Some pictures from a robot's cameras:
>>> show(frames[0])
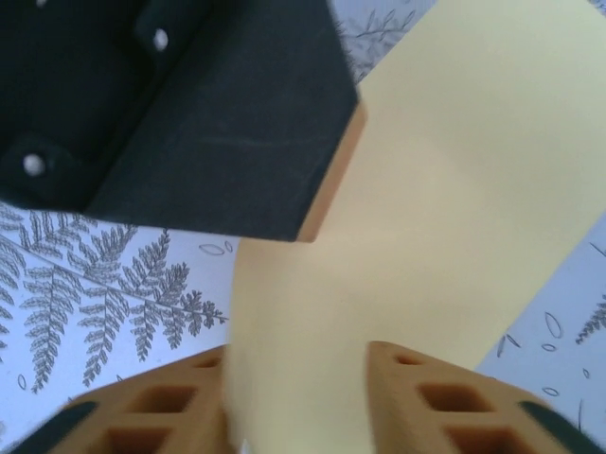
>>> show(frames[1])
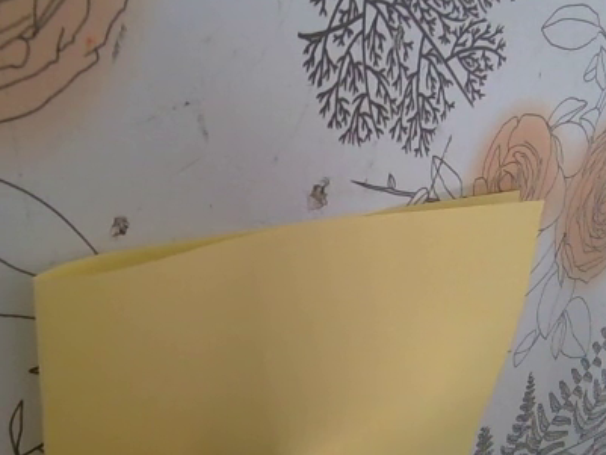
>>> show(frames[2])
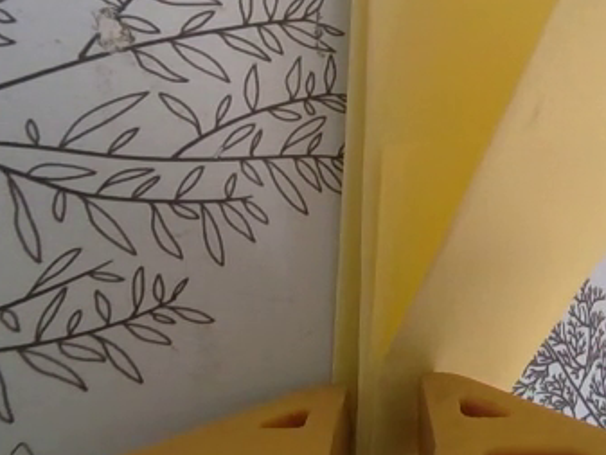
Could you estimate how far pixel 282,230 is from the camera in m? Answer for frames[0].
0.069 metres
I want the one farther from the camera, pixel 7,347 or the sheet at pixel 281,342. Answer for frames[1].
the sheet at pixel 281,342
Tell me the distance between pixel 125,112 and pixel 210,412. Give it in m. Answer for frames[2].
0.037 metres
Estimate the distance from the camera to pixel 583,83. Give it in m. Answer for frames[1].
0.130 metres
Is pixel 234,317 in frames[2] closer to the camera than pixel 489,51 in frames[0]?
yes
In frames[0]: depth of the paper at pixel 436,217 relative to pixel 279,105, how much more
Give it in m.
0.072 metres
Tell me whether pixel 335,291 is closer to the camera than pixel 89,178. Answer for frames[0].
no
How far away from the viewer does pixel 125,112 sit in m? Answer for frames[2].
0.076 metres
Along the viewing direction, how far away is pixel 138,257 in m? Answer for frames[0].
0.137 metres
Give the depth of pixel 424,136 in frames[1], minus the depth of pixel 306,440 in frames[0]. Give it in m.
-0.024 metres
